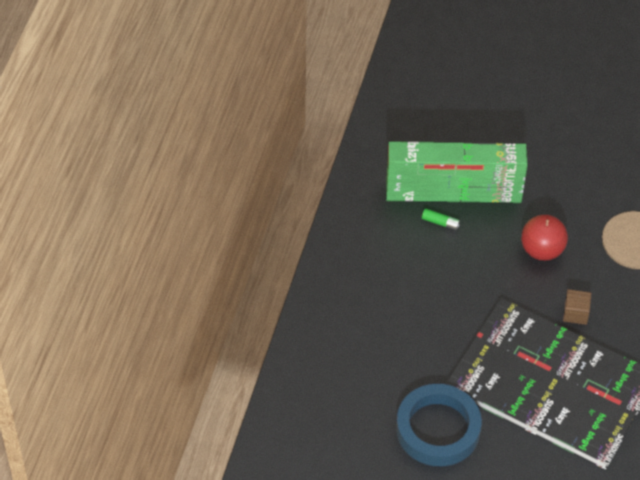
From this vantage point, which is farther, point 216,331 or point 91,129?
point 216,331

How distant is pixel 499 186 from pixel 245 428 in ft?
1.63

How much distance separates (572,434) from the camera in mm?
2438

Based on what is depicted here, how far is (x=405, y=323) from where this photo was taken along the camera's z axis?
254.9 cm

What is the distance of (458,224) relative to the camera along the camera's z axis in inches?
103.68

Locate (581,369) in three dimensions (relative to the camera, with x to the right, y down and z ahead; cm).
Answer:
(33.7, 16.7, 249.5)

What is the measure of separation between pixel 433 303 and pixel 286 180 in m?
1.12

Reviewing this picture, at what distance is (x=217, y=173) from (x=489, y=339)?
70.0 cm

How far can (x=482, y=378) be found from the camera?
2485mm

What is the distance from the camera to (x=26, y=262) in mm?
2174

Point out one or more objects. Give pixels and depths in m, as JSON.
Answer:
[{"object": "block", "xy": [577, 306], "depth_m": 2.531}, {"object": "battery", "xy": [440, 219], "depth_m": 2.634}]

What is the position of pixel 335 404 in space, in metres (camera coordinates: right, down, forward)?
(0.020, 0.210, 2.475)

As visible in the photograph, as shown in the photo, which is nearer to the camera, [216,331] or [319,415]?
[319,415]

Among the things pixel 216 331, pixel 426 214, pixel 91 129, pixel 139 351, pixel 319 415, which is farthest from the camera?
pixel 216 331

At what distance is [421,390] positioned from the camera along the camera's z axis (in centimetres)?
246.1

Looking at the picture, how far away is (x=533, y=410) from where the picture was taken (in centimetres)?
245.8

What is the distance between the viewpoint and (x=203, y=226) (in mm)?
3045

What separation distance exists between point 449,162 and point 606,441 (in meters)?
0.44
